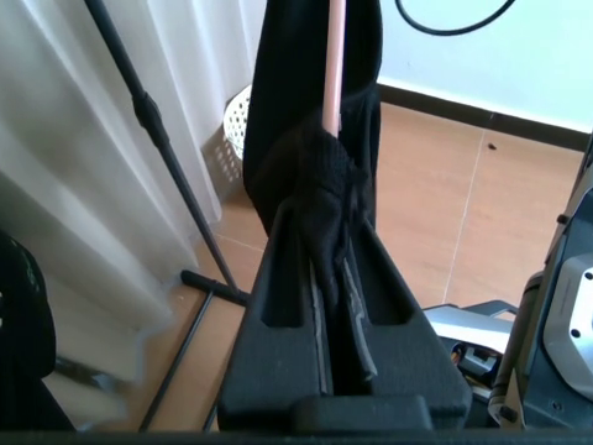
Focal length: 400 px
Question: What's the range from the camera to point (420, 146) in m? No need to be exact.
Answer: approximately 1.6 metres

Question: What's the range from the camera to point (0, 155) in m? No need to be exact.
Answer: approximately 0.6 metres

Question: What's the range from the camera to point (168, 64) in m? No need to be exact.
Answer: approximately 0.9 metres

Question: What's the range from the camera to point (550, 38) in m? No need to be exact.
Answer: approximately 1.2 metres

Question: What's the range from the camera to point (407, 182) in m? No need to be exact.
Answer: approximately 1.5 metres

